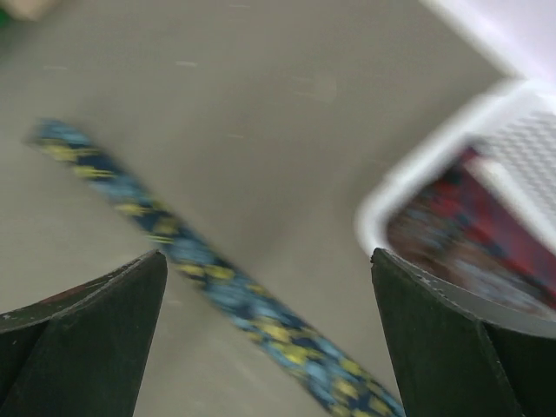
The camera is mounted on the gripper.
**Question:** To center the gripper on the white basket seen at x=508, y=110, go left or right?
**Answer:** Right

